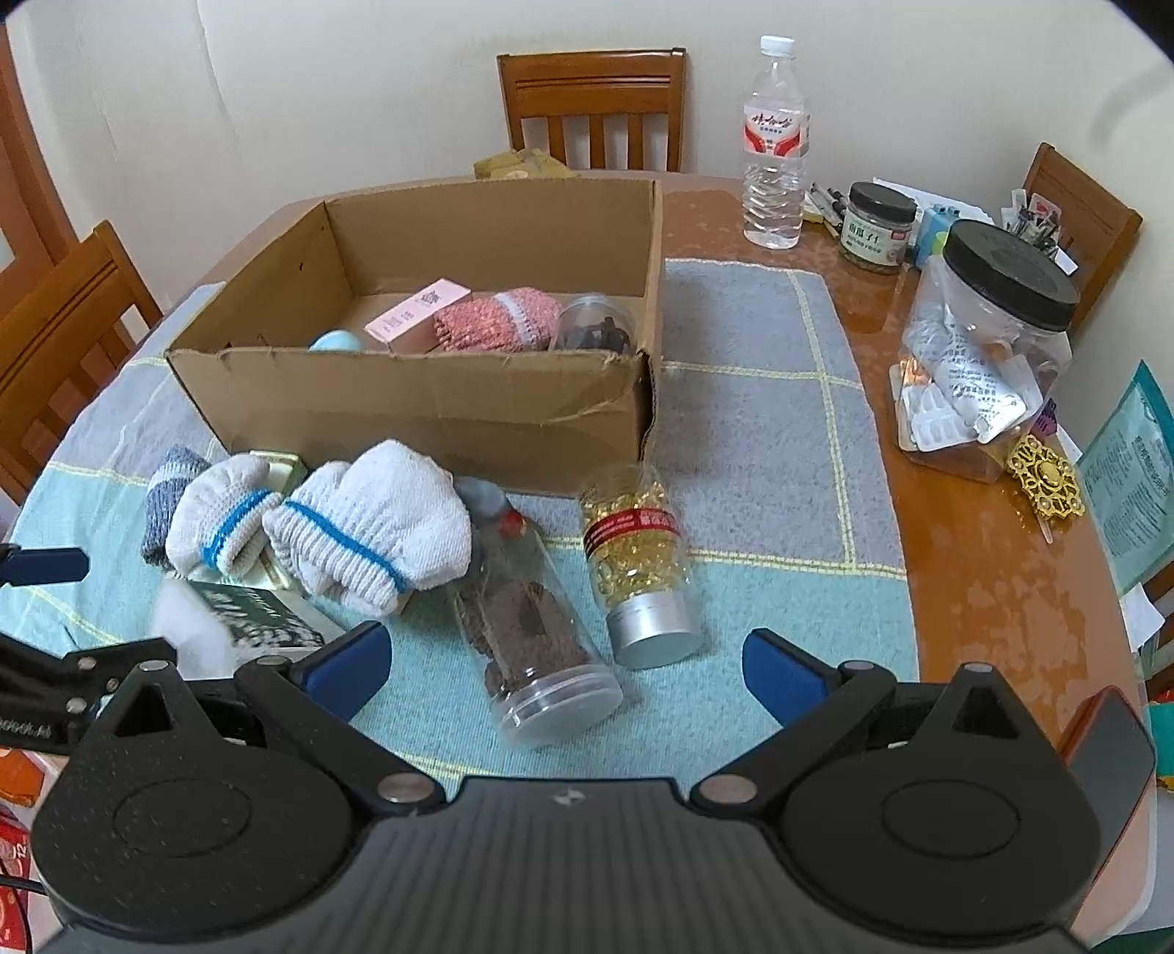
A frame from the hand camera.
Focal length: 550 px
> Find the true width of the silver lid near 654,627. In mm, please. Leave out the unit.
34
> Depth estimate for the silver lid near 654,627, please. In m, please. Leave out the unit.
0.209
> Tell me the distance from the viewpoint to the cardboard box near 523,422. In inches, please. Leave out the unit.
9.6
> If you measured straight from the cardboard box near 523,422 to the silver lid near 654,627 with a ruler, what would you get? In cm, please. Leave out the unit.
10.7
